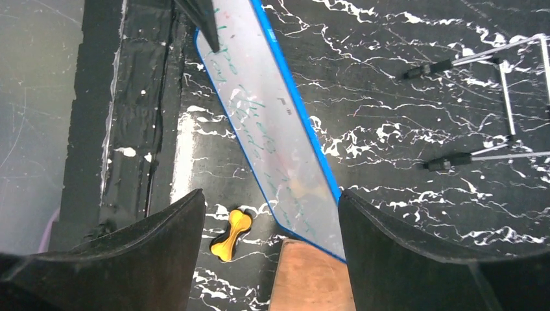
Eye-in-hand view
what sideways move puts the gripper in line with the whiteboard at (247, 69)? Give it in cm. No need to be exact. About 2 cm left.
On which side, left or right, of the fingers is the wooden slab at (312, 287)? right
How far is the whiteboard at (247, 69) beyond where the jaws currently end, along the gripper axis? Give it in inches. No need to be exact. 7 in.
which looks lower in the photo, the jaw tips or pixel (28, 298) In the photo, pixel (28, 298) appears lower than the jaw tips.
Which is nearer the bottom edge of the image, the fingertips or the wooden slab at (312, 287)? The wooden slab at (312, 287) is nearer the bottom of the image than the fingertips.
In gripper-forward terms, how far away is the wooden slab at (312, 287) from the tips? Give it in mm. 42 mm more.
